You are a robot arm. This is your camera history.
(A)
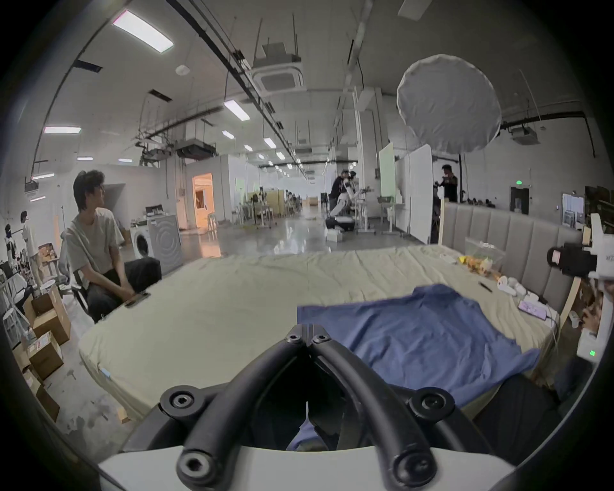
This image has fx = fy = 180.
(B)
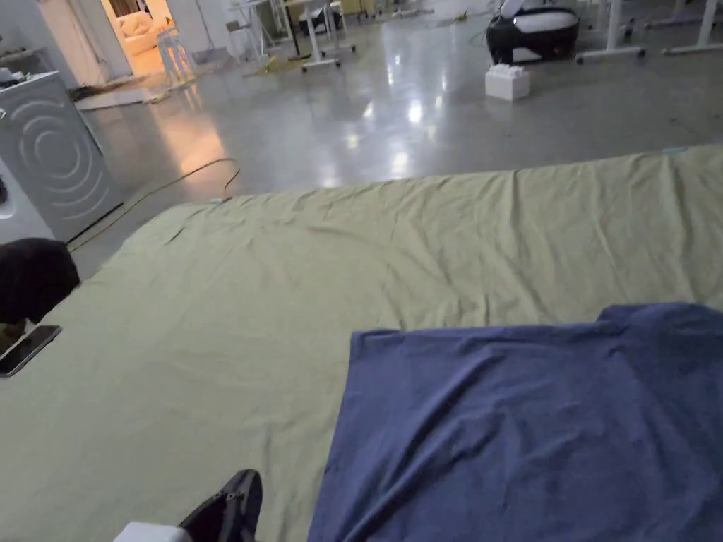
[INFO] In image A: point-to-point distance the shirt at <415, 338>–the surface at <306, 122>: 8.55 meters
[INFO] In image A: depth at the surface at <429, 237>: 2.65 meters
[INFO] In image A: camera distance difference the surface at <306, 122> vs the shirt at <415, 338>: 6.37 meters
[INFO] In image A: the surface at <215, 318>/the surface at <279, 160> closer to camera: The surface at <215, 318>
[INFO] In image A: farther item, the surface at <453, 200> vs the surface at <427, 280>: The surface at <453, 200>
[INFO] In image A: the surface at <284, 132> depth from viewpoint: 7.03 meters
